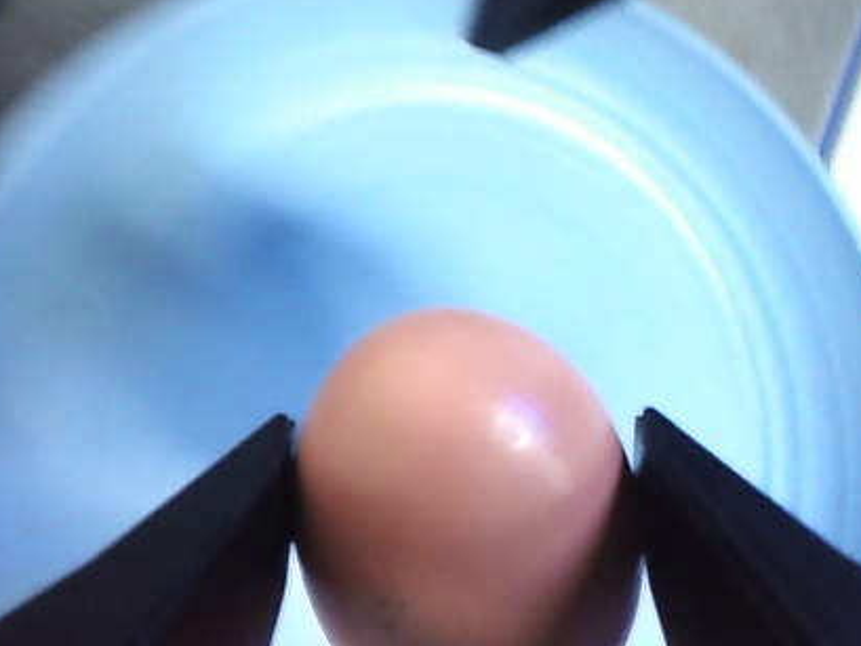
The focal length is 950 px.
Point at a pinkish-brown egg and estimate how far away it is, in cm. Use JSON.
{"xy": [468, 550], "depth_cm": 9.6}
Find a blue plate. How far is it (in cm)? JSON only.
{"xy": [281, 160], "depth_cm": 21.9}
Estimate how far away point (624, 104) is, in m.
0.235
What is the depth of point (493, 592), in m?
0.096
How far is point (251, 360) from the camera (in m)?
0.211
